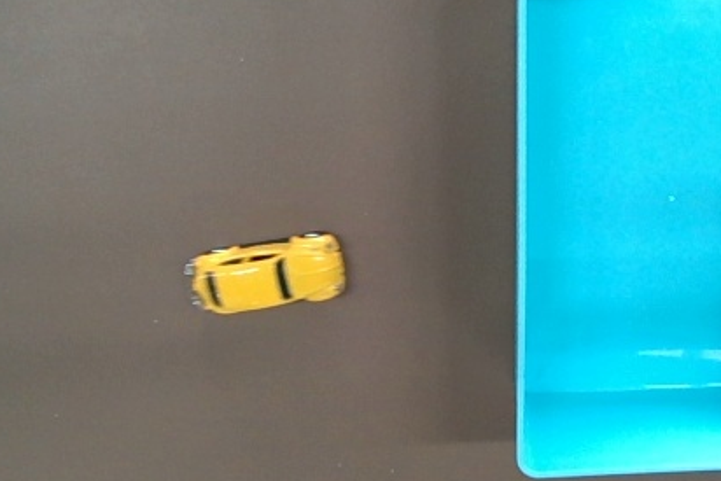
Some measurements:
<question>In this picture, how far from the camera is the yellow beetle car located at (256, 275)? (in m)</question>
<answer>0.451 metres</answer>
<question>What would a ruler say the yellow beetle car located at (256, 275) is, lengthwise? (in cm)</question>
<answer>10.3 centimetres</answer>
